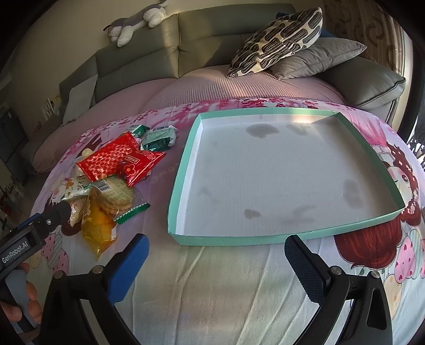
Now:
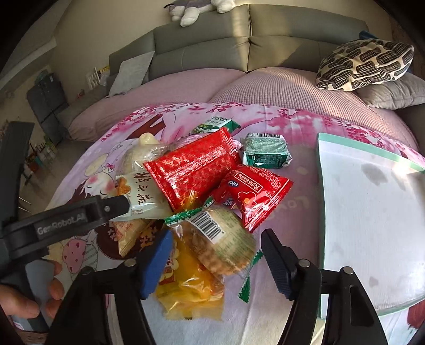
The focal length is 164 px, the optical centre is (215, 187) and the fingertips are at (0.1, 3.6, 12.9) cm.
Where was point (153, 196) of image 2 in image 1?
[86, 184]
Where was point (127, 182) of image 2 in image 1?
[72, 181]
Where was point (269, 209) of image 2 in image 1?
[143, 172]
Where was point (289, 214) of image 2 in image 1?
[168, 176]
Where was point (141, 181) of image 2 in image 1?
[81, 179]
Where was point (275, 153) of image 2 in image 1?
[159, 139]
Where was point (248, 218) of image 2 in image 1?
[130, 180]
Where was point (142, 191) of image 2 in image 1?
[80, 183]
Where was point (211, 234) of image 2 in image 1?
[102, 189]
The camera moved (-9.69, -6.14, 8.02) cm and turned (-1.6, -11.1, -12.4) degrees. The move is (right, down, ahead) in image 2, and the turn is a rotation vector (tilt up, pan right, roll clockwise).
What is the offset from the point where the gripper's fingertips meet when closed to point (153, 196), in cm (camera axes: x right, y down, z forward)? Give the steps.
Same point in image 1: (86, 184)
Lens distortion: too large to triangulate
Estimated depth ≈ 16.5 cm
Right of the camera ≈ -6.6 cm
Down from the camera ≈ 1.0 cm
Offset = (right, down, depth) - fingertips = (-6.6, 1.0, 16.5) - (0.1, 3.6, 12.9) = (-6.7, -2.6, 3.6) cm
Between the fingers? no
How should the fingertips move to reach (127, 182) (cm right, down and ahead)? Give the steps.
Same point in image 1: (72, 181)
Lens distortion: too large to triangulate
Estimated depth ≈ 16.6 cm
Right of the camera ≈ -10.0 cm
Down from the camera ≈ -0.5 cm
Offset = (right, down, depth) - fingertips = (-10.0, -0.5, 16.6) - (0.1, 3.6, 12.9) = (-10.1, -4.1, 3.7) cm
Between the fingers? no
